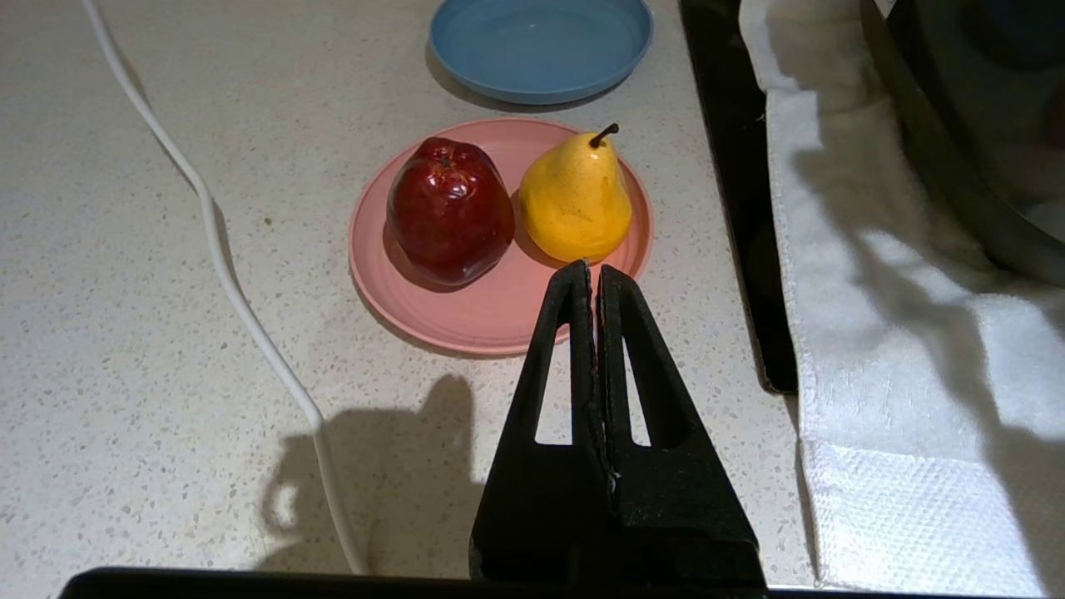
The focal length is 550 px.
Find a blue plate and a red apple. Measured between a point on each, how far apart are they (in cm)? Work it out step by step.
Blue plate: at (541, 42), depth ≈ 50.8 cm
Red apple: at (449, 210), depth ≈ 29.9 cm
Offset across the image ≈ 20.3 cm
Depth offset = 50.8 - 29.9 = 20.9 cm
Distance = √(offset across the image² + depth offset²) = √(20.3² + 20.9²) = 29.1 cm
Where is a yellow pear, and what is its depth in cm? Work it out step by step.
Pixel: (574, 200)
Edge pixels: (521, 209), (627, 189)
Apparent size = √((627 - 521)² + (209 - 189)²) = 108 px
Physical size ≈ 6.7 cm
Depth = focal length · physical size / apparent size = 550 · 6.7 / 108 = 34.1 cm
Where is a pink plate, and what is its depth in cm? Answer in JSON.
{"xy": [491, 319], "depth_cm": 34.4}
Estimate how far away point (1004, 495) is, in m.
0.280
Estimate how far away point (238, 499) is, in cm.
29.2
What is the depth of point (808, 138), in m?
0.418
